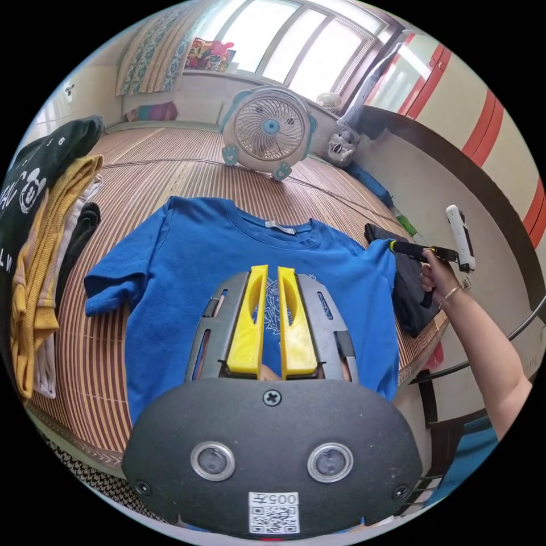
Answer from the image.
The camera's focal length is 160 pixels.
1. Say whether the spot at pixel <253, 168> is located less than 13 inches from the camera that shot this.
No
2. Say whether the spot at pixel <302, 252> is located less than 20 inches from the camera that shot this.
Yes
3. Say whether the spot at pixel <329, 256> is located less than 40 inches from the camera that shot this.
Yes
4. Say whether the spot at pixel <219, 221> is located less than 10 inches from the camera that shot this.
No
5. Say whether the spot at pixel <182, 343> is located less than 20 inches from the camera that shot this.
Yes
6. Say whether the spot at pixel <136, 334> is located less than 5 inches from the camera that shot this.
No
7. If I'm looking through this camera, how far away is the spot at pixel <224, 157> in inches?
Depth: 20.3 inches.
